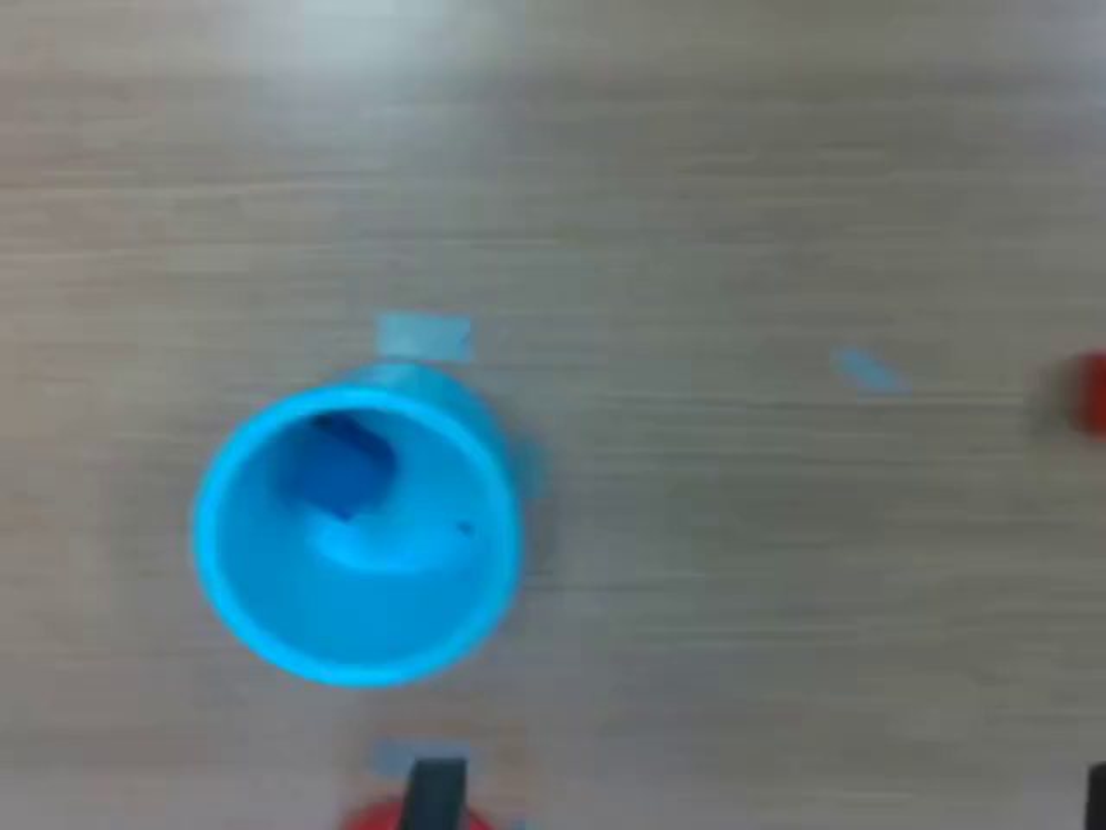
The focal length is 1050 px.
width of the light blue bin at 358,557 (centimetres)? Looks like 10.2 centimetres.
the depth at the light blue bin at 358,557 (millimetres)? Somewhere near 399 millimetres.
